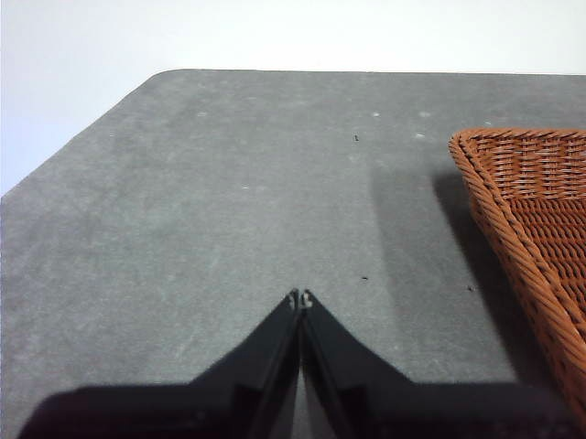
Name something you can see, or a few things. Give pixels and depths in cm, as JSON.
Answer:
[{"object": "basket", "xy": [540, 209], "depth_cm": 35.7}]

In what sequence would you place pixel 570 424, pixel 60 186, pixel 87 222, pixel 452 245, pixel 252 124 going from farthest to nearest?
pixel 252 124
pixel 60 186
pixel 87 222
pixel 452 245
pixel 570 424

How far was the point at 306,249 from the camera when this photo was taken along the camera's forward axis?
0.328 metres

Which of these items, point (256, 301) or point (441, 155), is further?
point (441, 155)

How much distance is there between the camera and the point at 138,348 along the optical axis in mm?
251

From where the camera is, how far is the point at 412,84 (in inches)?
25.83

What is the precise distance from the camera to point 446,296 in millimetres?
286

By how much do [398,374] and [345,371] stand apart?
11 mm

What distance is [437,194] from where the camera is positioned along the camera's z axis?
0.393 m

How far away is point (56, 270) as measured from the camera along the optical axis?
1.012ft

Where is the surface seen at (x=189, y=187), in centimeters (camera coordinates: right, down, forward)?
(-10.8, -3.1, 40.4)

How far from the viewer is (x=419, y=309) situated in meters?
0.276

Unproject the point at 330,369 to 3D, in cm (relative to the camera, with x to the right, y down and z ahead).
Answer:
(0.6, 3.0, 8.4)

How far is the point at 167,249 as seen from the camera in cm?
32.7

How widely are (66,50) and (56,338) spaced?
0.629m

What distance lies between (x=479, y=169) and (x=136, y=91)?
1.791 feet

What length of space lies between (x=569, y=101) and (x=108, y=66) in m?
0.732

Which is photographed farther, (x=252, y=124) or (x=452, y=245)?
(x=252, y=124)
